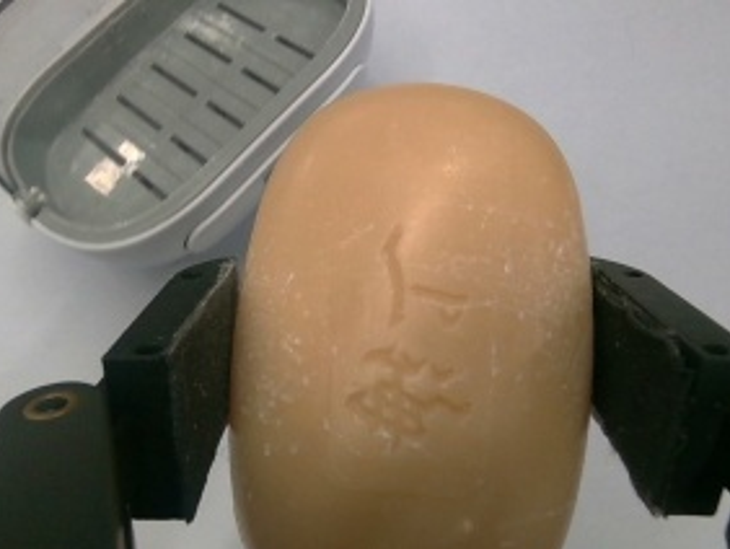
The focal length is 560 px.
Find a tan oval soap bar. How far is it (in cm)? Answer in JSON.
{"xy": [412, 345], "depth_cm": 7.8}
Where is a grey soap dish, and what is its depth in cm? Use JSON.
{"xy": [135, 102], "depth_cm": 19.0}
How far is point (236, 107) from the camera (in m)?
0.181
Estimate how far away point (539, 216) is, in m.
0.088
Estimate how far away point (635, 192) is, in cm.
21.3
